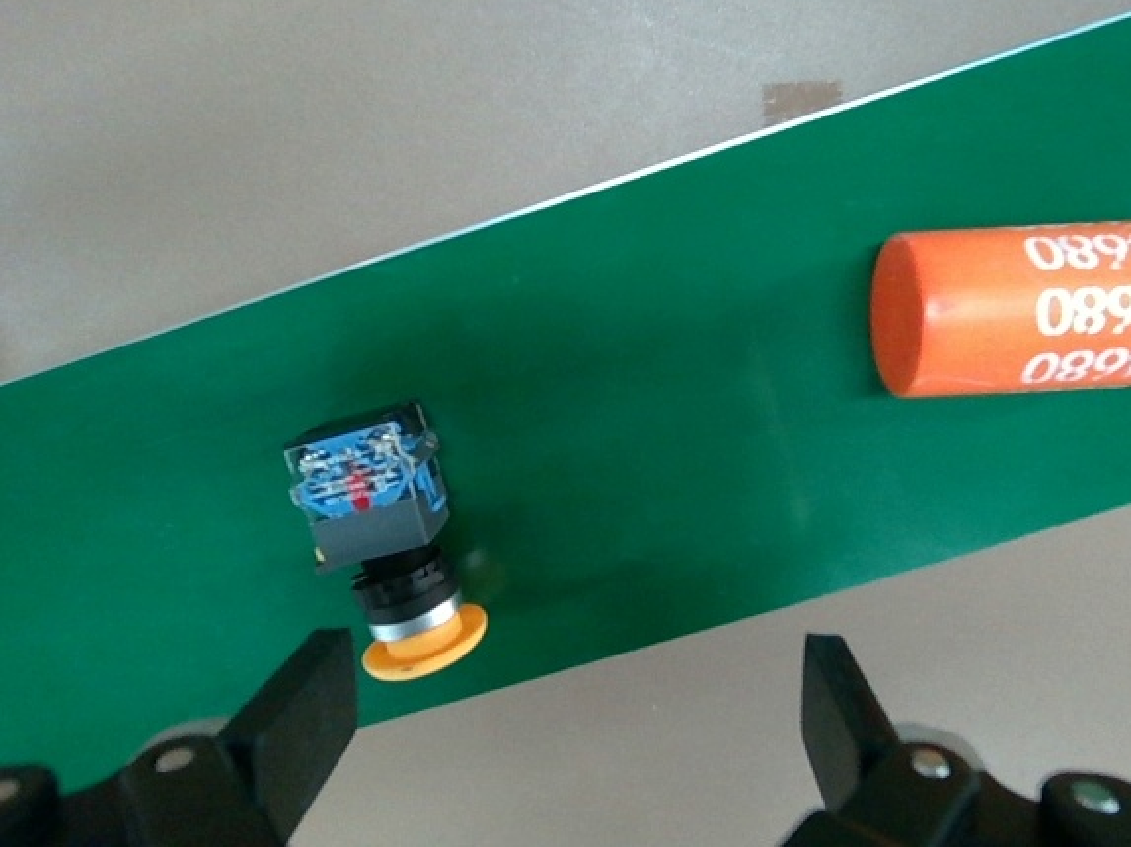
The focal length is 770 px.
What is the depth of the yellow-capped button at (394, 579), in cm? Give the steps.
True size ~ 7.6 cm
Endpoints: (351, 420), (421, 675)
Size in pixels = sqrt((421 - 351)**2 + (675 - 420)**2) = 264 px
Distance from the camera = focal length * true size / size in pixels = 770 * 7.6 / 264 = 22.2 cm
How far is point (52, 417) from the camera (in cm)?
23.7
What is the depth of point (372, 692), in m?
0.26
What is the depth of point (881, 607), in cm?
33.7
